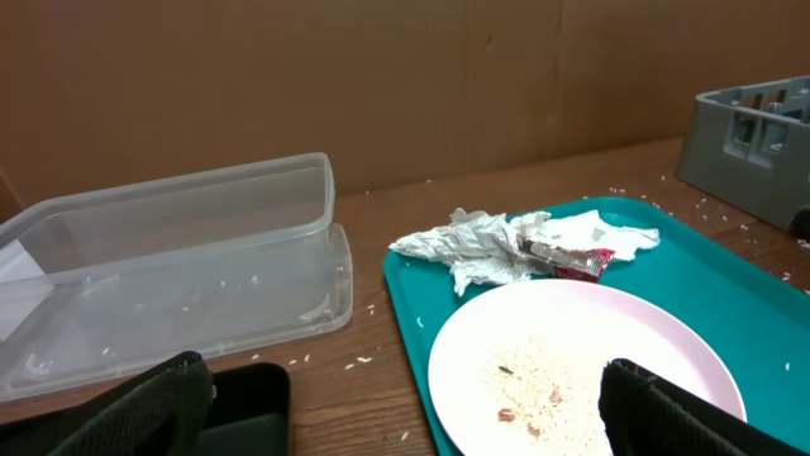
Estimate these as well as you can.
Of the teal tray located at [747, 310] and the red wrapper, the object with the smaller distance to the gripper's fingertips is the red wrapper.
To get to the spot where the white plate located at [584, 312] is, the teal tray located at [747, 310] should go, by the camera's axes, 5 in left, 0 in down and 0 in forward.
